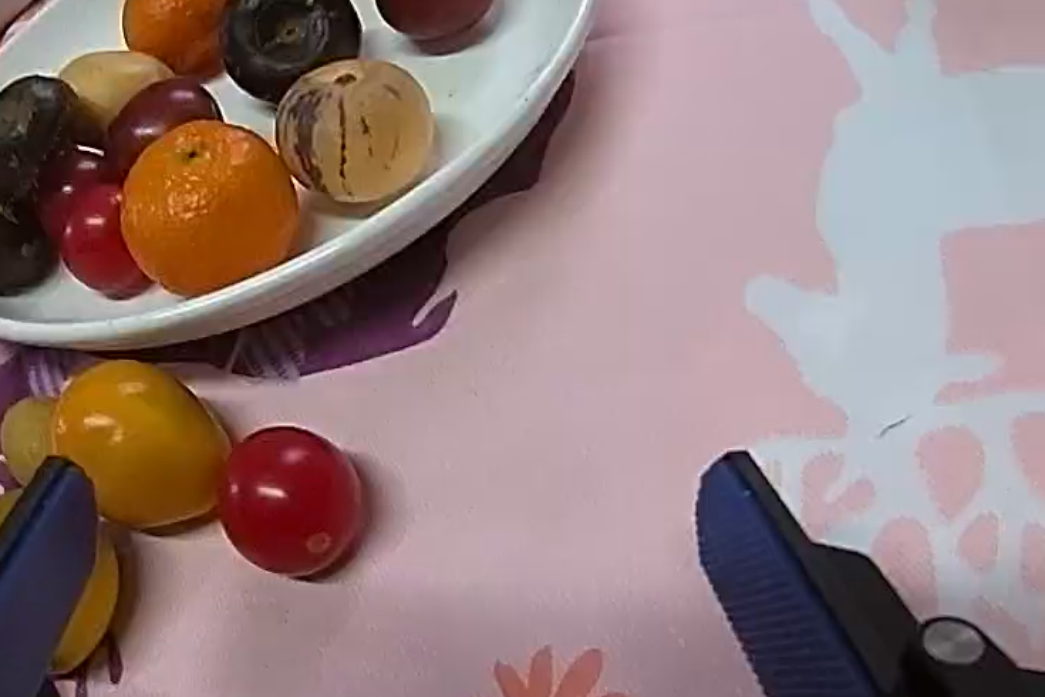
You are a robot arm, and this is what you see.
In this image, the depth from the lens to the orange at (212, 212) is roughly 21.0cm.
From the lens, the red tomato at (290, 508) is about 16.8cm away.
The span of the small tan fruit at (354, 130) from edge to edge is 4.1cm.
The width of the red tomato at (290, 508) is 3.0cm.
